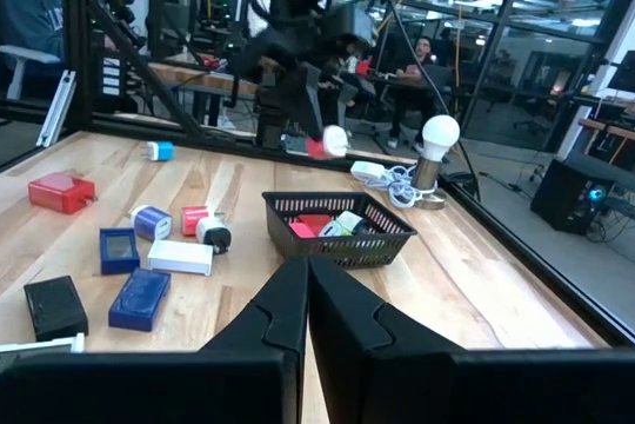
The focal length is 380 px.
Suppose a lens blur is added that grows stronger with distance from the camera. Which of the blue block @ (132, 312) or the red charger block @ (61, 193) would be less blurred?
the blue block
If the red charger block @ (61, 193) were pushed to the right in the image, would it end up nearer the photo's centre?
yes
If the camera were level and pointing due north, would the blue block @ (132, 312) be toward the east or west?
west
If a cord tied at the lens exactly reached the blue block @ (132, 312), would it be too short for the red charger block @ (61, 193)?
yes
